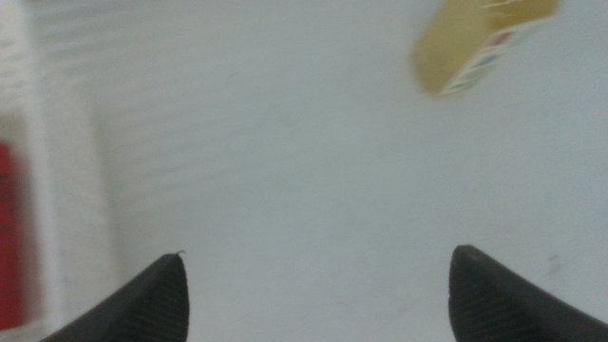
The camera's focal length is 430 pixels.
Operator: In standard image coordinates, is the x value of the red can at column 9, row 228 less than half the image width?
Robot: yes
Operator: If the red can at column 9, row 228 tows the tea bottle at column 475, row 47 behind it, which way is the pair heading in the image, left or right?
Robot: left
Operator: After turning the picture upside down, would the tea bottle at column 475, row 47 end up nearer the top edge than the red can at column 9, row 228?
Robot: no
